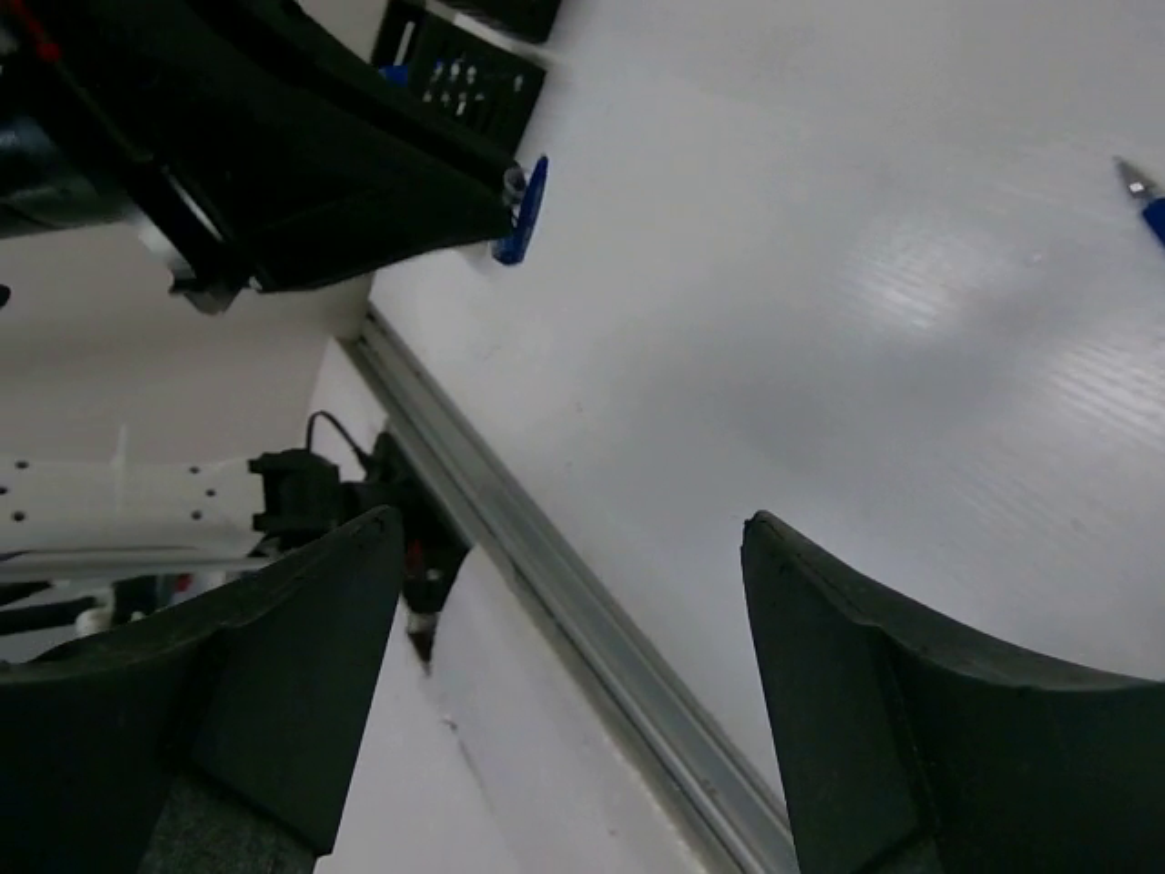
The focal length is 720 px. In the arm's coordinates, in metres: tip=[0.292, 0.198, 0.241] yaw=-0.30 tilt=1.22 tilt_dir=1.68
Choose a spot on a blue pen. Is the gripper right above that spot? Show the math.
Blue pen: at (1138, 182)
Where the gripper would land: (988, 538)
Error right in the picture ≈ 0.066 m
Error up in the picture ≈ 0.129 m
Picture right, in the arm's axes = (cos(yaw), sin(yaw)) = (cos(-0.30), sin(-0.30)) = (0.955, -0.296)
Picture up, in the arm's axes = (-sin(yaw), cos(yaw)) = (0.296, 0.955)
Move = error right × picture right + error up × picture up = 0.066 × (0.955, -0.296) + 0.129 × (0.296, 0.955) = (0.101, 0.104) m
Target = tip + move = (0.292, 0.198) + (0.101, 0.104) = (0.393, 0.302) m
Distance to move = √(0.101² + 0.104²) = 0.145 m
Lined up (within 0.02 m)? 0.145 ≥ 0.02, so no
